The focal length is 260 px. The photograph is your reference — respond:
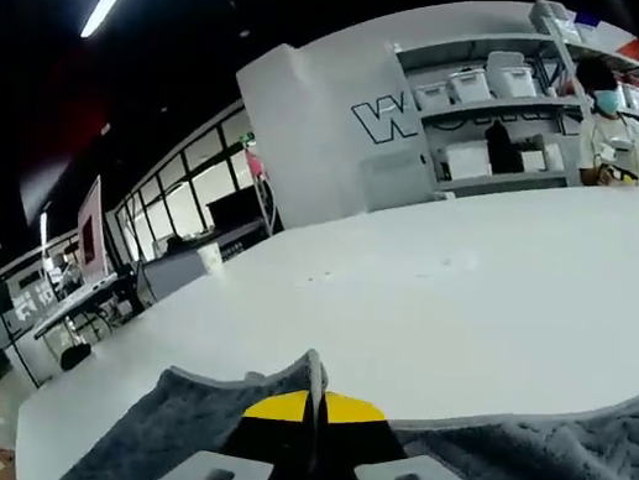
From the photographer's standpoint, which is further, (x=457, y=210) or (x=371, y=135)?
(x=371, y=135)

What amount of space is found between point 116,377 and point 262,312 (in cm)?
25.7

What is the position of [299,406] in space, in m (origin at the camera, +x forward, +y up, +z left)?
(0.087, -0.065, 0.007)

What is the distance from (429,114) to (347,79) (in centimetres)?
106.9

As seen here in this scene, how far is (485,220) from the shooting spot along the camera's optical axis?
493 millimetres

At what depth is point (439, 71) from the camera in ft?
6.25

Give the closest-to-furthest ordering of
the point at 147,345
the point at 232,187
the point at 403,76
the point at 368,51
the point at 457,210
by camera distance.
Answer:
the point at 147,345 → the point at 457,210 → the point at 403,76 → the point at 368,51 → the point at 232,187

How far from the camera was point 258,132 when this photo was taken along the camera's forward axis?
2530 mm

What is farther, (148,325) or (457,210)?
(457,210)

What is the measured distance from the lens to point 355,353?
21.8 cm

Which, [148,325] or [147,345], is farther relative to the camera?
[148,325]

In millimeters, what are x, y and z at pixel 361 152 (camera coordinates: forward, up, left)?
(2533, 891, -427)

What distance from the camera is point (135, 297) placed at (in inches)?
24.12

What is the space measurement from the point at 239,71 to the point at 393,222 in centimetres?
279.0

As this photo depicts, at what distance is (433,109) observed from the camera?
5.524ft

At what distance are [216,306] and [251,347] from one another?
202 mm

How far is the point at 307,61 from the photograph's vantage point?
2.39 m

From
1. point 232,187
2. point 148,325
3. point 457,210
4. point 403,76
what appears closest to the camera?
point 148,325

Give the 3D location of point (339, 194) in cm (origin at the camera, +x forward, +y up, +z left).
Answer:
(244.7, 42.9, -18.8)

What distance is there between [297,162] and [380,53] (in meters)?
1.47

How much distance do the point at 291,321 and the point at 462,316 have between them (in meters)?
0.20

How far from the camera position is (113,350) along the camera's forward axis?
1.174 feet

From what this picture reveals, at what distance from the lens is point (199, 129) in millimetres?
3631
